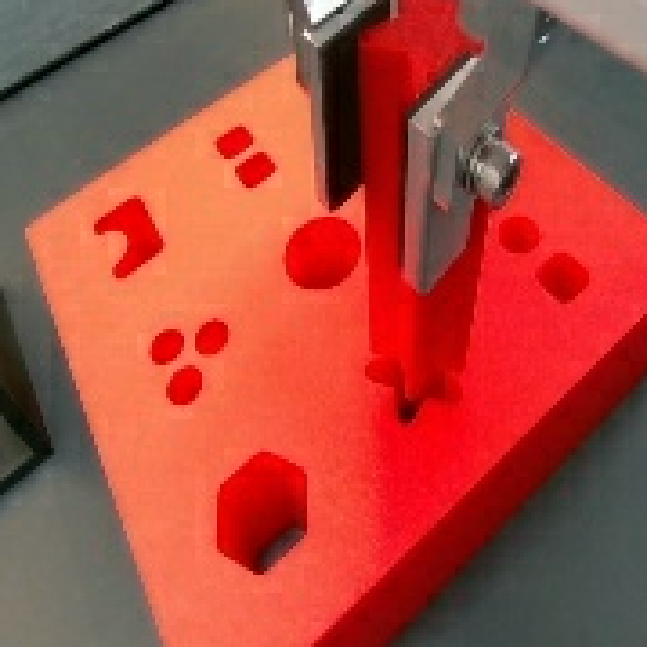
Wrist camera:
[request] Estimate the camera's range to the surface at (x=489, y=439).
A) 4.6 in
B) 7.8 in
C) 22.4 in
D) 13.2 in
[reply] B
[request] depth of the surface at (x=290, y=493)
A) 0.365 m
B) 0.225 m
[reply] B
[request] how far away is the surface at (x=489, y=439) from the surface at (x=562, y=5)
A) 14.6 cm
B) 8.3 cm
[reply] A
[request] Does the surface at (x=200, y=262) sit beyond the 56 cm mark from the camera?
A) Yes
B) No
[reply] B
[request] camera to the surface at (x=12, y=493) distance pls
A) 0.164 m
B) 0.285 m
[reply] B
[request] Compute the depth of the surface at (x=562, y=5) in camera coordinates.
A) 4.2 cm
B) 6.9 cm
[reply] B
